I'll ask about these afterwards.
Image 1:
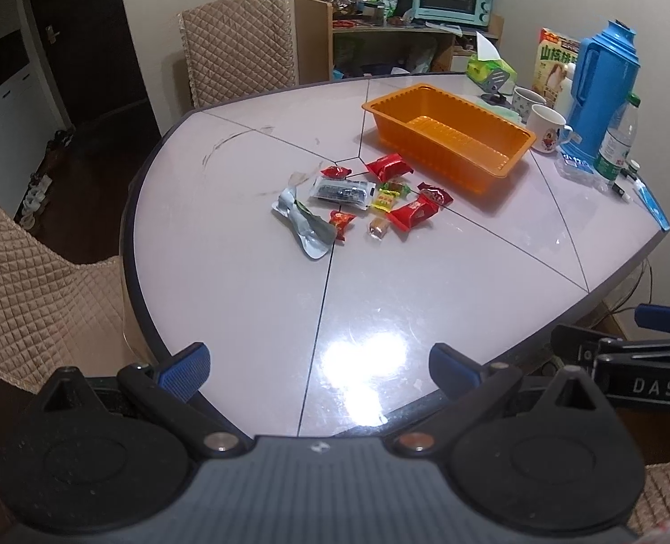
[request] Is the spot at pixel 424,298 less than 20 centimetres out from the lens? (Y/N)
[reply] N
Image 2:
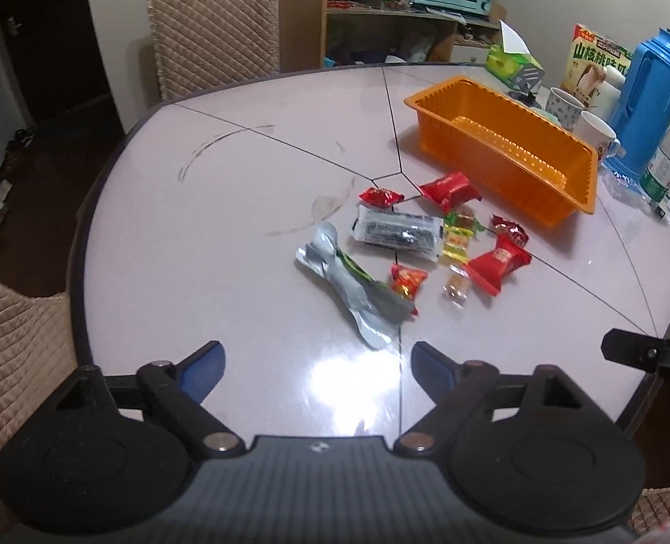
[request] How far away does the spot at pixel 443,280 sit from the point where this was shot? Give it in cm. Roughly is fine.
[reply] 31
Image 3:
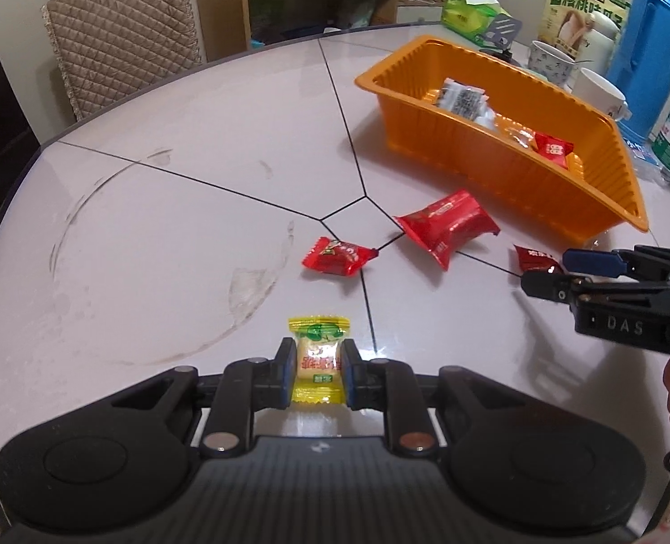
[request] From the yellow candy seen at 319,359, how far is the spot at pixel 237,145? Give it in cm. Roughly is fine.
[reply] 23
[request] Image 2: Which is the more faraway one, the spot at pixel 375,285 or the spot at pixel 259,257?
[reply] spot at pixel 259,257
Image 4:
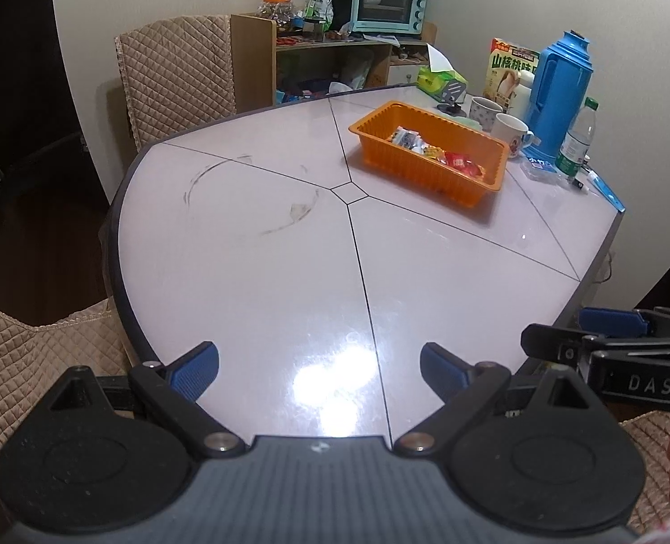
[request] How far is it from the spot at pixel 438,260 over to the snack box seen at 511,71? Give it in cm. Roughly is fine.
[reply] 72
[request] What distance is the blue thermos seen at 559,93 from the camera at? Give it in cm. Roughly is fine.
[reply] 56
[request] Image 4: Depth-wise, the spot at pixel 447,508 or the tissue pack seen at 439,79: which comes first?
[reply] spot at pixel 447,508
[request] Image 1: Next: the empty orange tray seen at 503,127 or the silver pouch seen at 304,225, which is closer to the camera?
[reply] silver pouch
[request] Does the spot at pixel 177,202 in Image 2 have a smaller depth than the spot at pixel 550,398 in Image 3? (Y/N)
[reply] N
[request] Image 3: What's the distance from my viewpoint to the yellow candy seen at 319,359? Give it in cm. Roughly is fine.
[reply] 15
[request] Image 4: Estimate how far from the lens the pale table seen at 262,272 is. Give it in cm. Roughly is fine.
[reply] 41
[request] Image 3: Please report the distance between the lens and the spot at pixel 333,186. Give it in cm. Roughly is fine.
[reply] 26
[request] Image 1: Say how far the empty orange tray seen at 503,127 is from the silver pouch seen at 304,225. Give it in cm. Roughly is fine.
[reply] 44
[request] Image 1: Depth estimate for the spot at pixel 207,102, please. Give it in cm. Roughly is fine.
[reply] 116
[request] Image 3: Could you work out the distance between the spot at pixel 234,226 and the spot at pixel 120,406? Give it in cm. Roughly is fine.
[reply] 18
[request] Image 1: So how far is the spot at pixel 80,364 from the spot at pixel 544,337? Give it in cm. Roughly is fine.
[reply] 94
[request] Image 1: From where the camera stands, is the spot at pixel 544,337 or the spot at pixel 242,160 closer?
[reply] spot at pixel 544,337
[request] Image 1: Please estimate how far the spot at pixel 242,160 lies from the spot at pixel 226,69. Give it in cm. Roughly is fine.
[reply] 86
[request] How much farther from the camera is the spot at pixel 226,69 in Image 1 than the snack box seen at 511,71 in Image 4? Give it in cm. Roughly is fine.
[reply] 37
